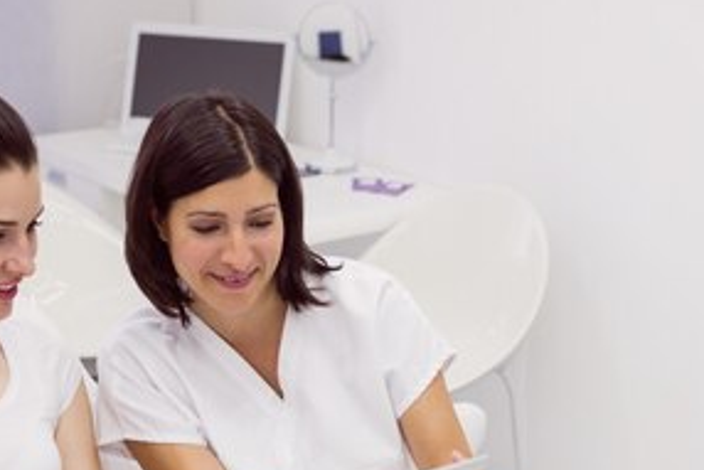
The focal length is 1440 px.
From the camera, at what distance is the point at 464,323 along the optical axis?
115 inches

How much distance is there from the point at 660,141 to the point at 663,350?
0.40 meters

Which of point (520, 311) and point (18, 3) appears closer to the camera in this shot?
point (520, 311)

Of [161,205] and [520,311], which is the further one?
[520,311]

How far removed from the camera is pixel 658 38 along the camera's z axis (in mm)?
2632

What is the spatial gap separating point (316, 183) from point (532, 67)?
1.97ft

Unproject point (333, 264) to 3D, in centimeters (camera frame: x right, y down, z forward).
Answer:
(-2, 3, 169)

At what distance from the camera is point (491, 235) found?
2.92 meters

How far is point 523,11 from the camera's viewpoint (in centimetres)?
291

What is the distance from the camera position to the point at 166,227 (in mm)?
1564

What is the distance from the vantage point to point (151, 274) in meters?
1.60

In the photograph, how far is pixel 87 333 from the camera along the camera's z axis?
2.85 meters

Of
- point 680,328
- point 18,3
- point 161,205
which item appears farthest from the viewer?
point 18,3

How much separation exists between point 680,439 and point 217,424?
1392mm

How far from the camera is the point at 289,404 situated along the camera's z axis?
1.64m

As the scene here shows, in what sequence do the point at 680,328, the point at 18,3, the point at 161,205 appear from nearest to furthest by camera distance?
the point at 161,205
the point at 680,328
the point at 18,3

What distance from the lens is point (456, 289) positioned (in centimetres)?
297

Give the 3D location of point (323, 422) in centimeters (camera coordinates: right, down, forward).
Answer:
(-3, 21, 164)

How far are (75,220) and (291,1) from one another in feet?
3.17

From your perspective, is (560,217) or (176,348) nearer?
(176,348)

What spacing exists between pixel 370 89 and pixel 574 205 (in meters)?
0.69

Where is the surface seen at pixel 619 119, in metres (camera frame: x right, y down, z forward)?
(0.51, -0.22, 2.74)

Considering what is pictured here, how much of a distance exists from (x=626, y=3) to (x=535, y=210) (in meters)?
0.46
